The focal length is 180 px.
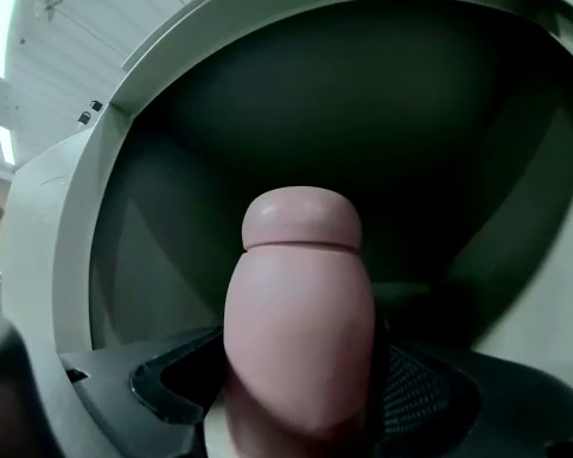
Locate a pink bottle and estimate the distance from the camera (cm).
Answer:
[299, 337], 5.5 cm

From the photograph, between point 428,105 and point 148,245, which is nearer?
point 428,105

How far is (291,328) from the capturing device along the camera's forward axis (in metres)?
0.056

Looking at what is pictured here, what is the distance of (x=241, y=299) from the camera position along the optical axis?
0.218ft

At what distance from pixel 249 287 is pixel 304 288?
0.070ft

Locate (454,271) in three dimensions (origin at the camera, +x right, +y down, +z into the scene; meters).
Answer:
(0.246, 0.059, 0.196)

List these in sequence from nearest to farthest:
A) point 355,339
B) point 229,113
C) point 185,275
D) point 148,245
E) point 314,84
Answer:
point 355,339 < point 314,84 < point 229,113 < point 148,245 < point 185,275

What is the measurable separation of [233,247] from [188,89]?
0.199 metres

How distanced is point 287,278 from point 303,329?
0.018 metres

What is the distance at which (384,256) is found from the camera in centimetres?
34.1

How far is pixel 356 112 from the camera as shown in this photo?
0.118 m

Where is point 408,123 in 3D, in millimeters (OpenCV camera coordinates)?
(103, -92, 124)

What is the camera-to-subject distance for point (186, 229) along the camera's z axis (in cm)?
18.7

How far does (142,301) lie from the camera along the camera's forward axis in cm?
13.2

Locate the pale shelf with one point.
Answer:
[222, 449]

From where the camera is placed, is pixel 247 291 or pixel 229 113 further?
pixel 229 113

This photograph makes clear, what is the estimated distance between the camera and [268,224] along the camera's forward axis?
0.232 ft

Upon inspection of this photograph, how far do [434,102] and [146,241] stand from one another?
270mm

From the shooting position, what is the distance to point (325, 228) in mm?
66
